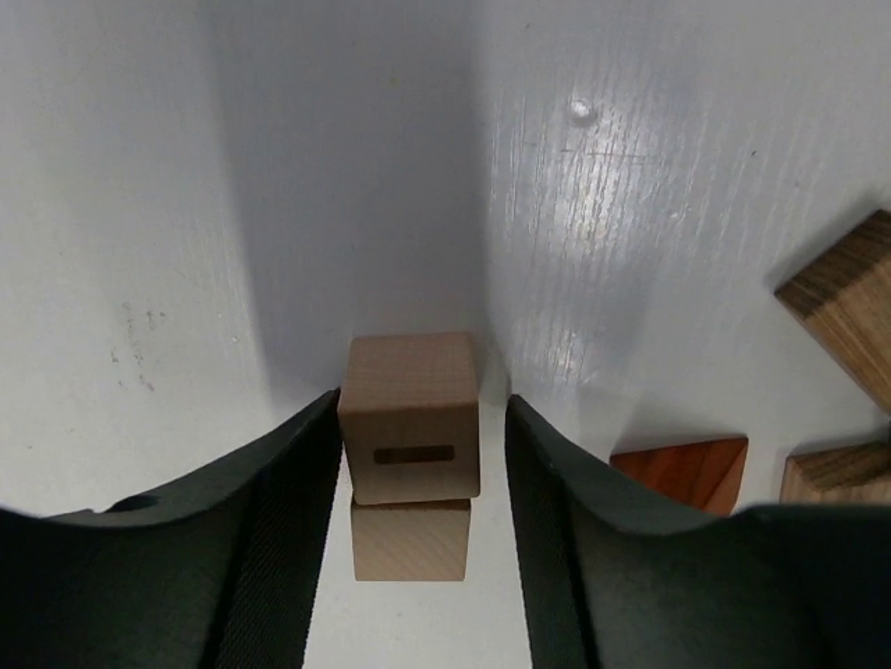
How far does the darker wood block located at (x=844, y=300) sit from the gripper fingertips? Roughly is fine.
10 centimeters.
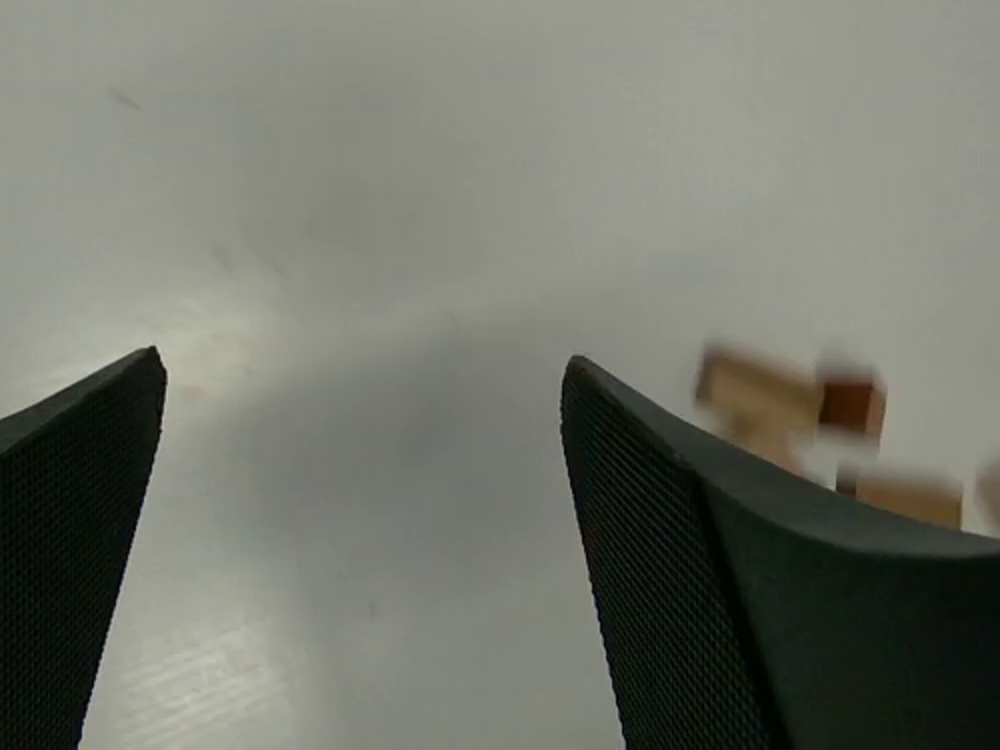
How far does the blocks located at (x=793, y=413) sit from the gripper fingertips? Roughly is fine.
32 centimeters.
